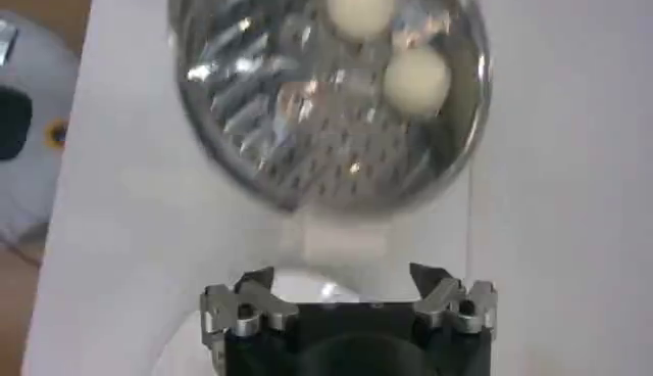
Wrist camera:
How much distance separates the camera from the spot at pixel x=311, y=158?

33.6 centimetres

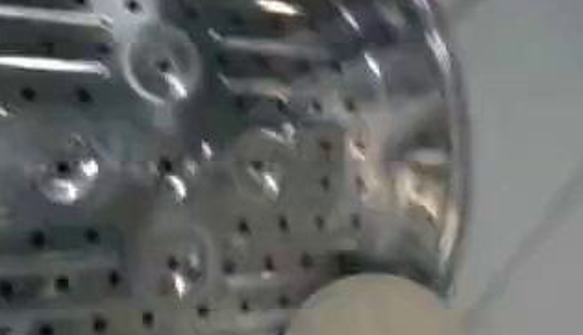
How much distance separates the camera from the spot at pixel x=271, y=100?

35.7 centimetres

